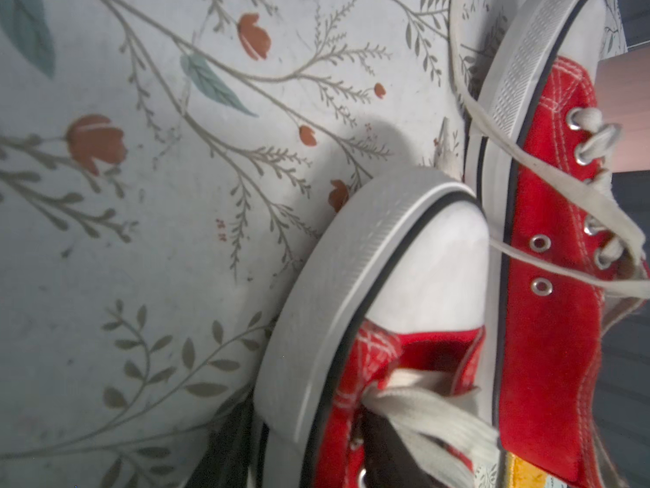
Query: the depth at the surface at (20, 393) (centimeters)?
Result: 5.8 centimeters
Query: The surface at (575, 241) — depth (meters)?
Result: 0.148 meters
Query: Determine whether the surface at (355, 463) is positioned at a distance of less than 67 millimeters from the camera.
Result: nope
